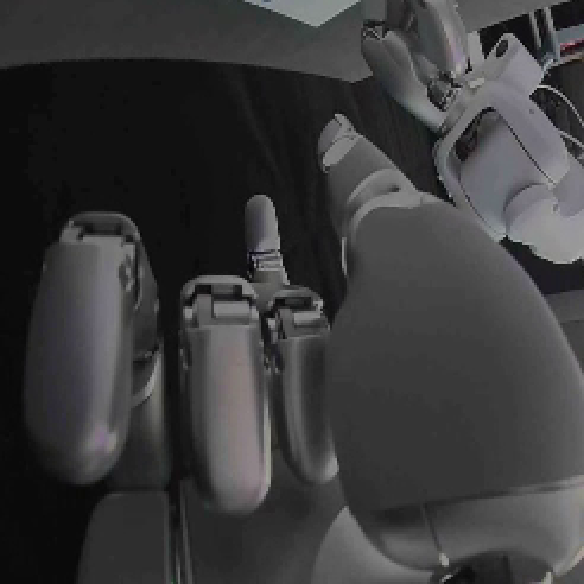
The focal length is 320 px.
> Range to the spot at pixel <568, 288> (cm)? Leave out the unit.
200.2
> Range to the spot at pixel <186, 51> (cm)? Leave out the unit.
35.1
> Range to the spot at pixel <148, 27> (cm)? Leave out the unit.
27.4
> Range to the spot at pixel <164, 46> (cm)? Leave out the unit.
32.1
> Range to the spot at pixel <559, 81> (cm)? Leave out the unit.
110.9
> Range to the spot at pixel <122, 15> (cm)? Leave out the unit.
23.8
